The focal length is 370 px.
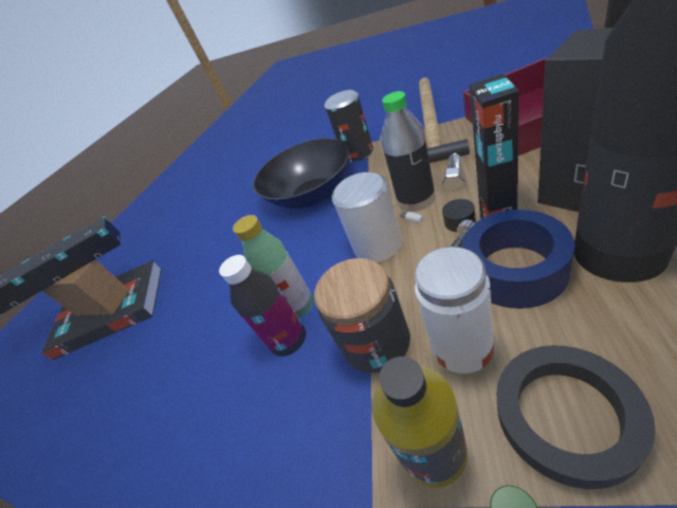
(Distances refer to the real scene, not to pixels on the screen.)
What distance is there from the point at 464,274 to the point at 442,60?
0.866 m

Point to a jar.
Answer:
[456, 308]

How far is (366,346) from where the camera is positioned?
0.366 meters

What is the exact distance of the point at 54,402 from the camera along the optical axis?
540 millimetres

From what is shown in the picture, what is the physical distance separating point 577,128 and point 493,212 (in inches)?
4.84

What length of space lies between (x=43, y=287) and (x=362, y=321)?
52.2cm

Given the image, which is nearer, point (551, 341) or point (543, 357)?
point (543, 357)

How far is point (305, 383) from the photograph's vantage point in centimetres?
42.9

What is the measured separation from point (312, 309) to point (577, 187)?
370 millimetres

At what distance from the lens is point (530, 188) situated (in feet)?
1.746

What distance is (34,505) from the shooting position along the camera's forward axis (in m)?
0.432

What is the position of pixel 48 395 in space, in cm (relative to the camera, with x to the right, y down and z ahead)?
(-44.0, 21.4, 55.6)

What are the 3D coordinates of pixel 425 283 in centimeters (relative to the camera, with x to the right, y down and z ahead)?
(7.4, 2.5, 30.9)

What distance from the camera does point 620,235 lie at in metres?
0.353

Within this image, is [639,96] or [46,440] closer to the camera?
[639,96]

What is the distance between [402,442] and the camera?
25.4 centimetres

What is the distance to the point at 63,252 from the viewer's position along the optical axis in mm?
552

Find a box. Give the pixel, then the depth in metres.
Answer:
(89, 291), 0.572 metres

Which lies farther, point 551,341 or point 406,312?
point 406,312

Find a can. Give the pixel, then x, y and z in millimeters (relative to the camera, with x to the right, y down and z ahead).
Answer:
(350, 124), at (23, -241, 683)
